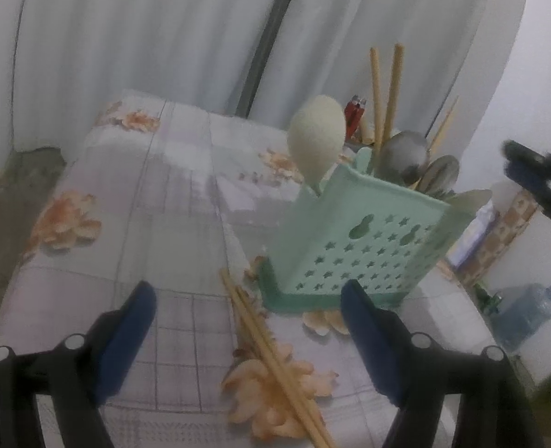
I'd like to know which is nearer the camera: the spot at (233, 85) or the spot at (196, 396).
The spot at (196, 396).
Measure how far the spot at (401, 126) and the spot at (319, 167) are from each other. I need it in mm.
1568 millimeters.
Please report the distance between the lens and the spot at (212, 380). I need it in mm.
174 millimeters.
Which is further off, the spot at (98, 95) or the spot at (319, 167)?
The spot at (98, 95).
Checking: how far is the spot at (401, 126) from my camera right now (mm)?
1491 millimeters.
